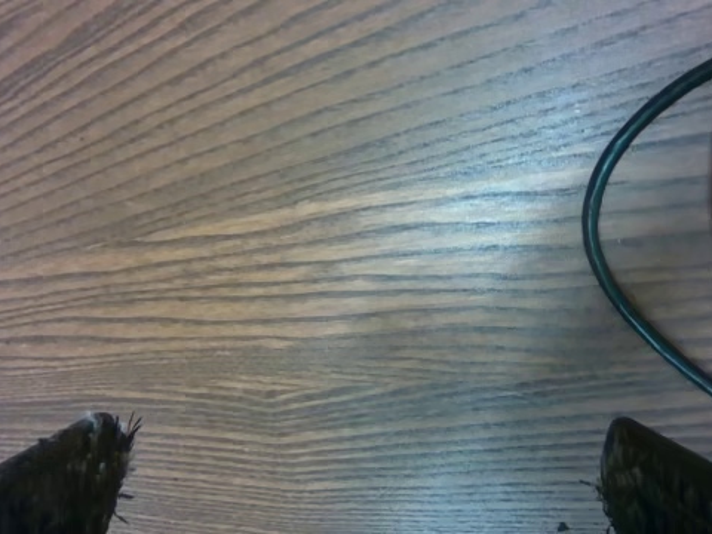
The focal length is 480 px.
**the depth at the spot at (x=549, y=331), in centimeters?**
Approximately 15.6 centimeters

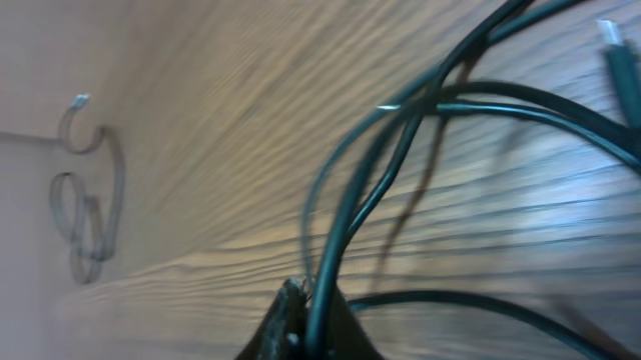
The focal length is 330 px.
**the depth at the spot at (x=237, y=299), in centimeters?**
Approximately 23.4 centimeters

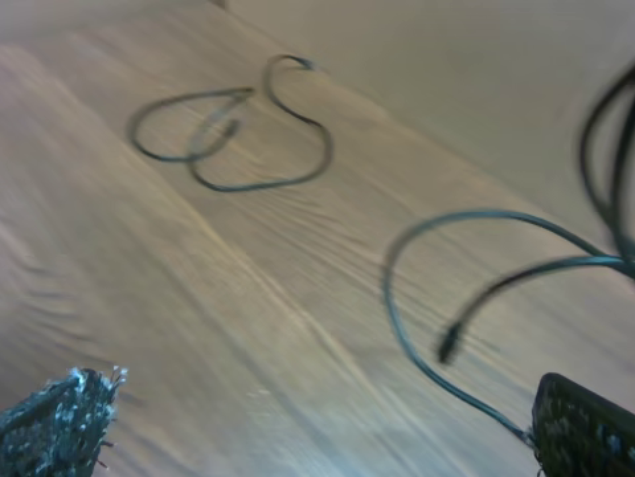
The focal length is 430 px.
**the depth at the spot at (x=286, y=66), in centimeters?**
Approximately 76.3 centimeters

